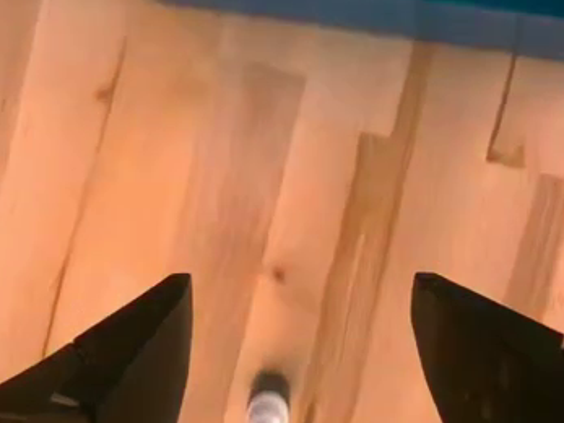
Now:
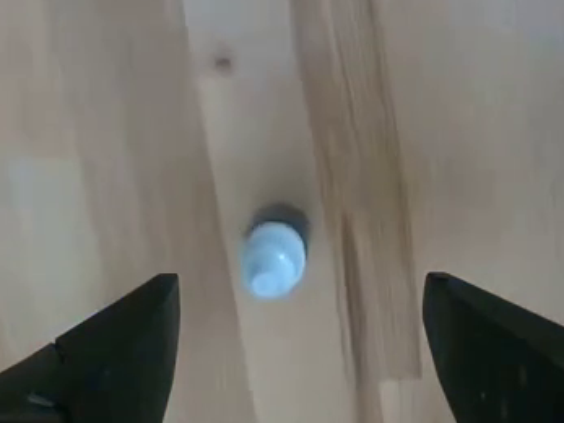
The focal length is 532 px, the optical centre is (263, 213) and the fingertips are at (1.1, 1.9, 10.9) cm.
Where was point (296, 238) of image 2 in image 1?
[285, 408]
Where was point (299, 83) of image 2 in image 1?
[320, 307]
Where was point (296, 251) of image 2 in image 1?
[284, 422]
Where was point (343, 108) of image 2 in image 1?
[341, 329]
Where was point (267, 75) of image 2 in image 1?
[302, 293]
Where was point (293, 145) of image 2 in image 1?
[300, 343]
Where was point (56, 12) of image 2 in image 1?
[188, 201]
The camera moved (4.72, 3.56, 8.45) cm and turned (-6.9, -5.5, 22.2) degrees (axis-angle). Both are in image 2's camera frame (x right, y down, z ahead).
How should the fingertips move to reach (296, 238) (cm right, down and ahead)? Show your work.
In image 1: (285, 408)
Lens distortion: small
With the camera's turn undone = (285, 408) rotated by (6.9, 5.5, -22.2) degrees = (393, 310)
Parallax in x = 393 - 296 = 97 px
Pixels from centre = 393 - 263 = 130 px
Depth = (focal length * move right - pixels from centre * move ahead) / parallax = (532 * 4.72 - 130 * 8.45) / 97 = (2511.04 - 1098.5) / 97 = 1412.54 / 97 = 14.6 cm
Right of the camera = (x - centre x) * depth / focal length = (296 - 263) * 14.6 / 532 = 0.9 cm
Down from the camera = (y - centre y) * depth / focal length = (238 - 213) * 14.6 / 532 = 0.7 cm
From the fingertips = (right, down, depth) - fingertips = (0.9, 0.7, 14.6) - (1.1, 1.9, 10.9) = (-0.2, -1.2, 3.7) cm
Between the fingers? no
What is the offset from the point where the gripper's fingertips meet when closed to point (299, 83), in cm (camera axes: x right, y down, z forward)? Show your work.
In image 1: (320, 307)
Lens distortion: small
With the camera's turn undone = (320, 307) rotated by (6.9, 5.5, -22.2) degrees = (390, 206)
Parallax in y = 206 - 83 = 123 px
Pixels from centre = 206 - 213 = -7 px
Depth = (focal length * move down - pixels from centre * move ahead) / parallax = (532 * 3.56 - (-7) * 8.45) / 123 = (1893.92 - (-59.15)) / 123 = 1953.07 / 123 = 15.9 cm
Right of the camera = (x - centre x) * depth / focal length = (299 - 263) * 15.9 / 532 = 1.1 cm
Down from the camera = (y - centre y) * depth / focal length = (83 - 213) * 15.9 / 532 = -3.9 cm
From the fingertips = (right, down, depth) - fingertips = (1.1, -3.9, 15.9) - (1.1, 1.9, 10.9) = (0.0, -5.8, 5.0) cm
Between the fingers? no
